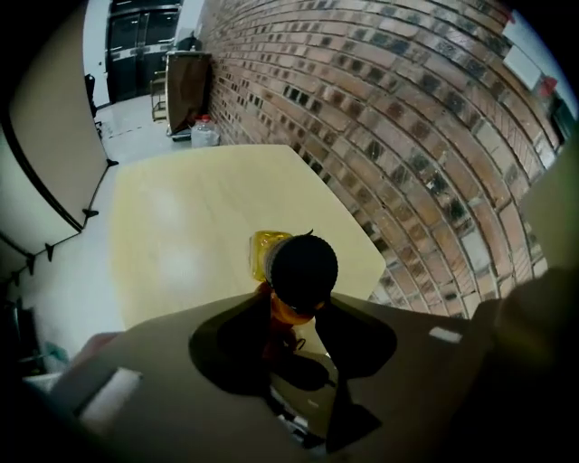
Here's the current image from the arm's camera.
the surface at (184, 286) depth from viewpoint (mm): 174
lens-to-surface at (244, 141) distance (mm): 807
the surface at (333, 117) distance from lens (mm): 359
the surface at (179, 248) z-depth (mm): 199
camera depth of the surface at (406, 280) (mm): 358
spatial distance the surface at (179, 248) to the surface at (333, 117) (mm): 541
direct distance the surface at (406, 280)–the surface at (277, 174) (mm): 547
